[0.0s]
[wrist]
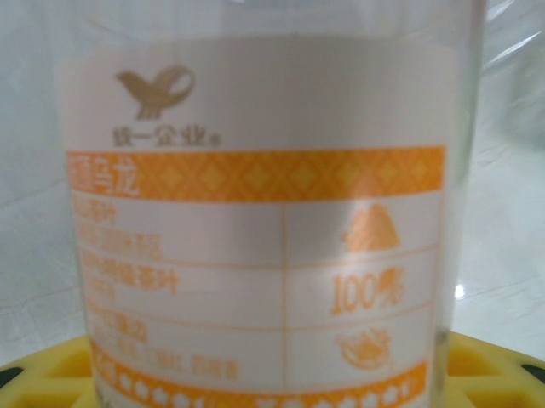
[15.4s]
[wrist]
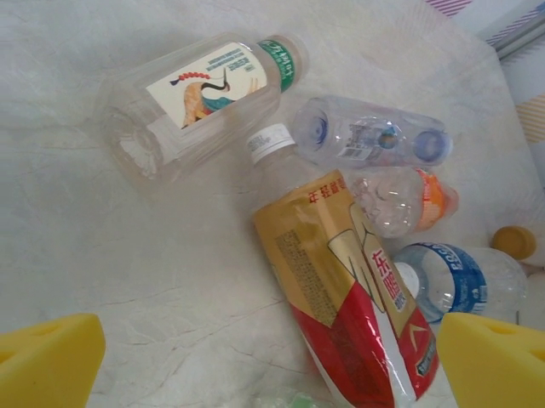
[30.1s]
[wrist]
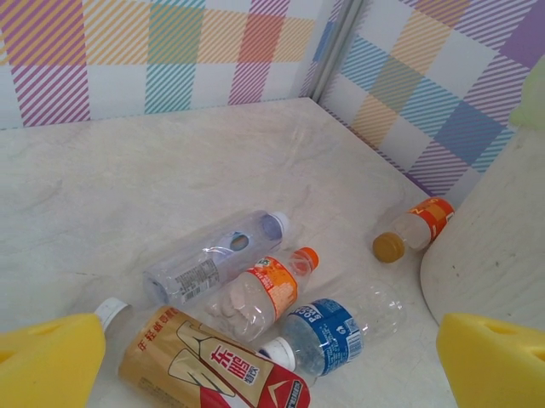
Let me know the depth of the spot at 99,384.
Looks like 27.0 cm.

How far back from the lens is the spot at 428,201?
Approximately 51.6 cm.

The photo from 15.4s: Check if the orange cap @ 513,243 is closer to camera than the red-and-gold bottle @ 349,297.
No.

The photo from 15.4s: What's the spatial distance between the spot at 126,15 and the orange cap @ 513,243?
I get 45.6 cm.

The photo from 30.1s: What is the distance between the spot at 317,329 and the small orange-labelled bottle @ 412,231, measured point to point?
Around 25.9 cm, point to point.

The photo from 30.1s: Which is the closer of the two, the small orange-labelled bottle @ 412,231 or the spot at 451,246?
Should be the spot at 451,246.

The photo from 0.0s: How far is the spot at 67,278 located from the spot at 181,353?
I'd say 10.2 cm.

